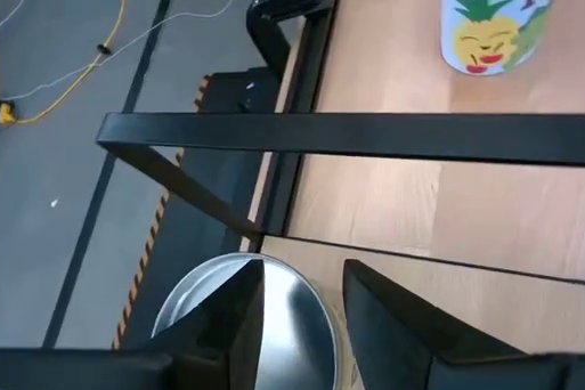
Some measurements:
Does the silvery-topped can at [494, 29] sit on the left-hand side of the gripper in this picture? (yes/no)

no

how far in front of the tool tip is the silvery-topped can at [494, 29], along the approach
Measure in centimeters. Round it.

15 centimeters more.

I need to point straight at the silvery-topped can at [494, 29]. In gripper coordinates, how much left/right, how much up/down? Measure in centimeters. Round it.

It's 12 centimeters right and 8 centimeters up.

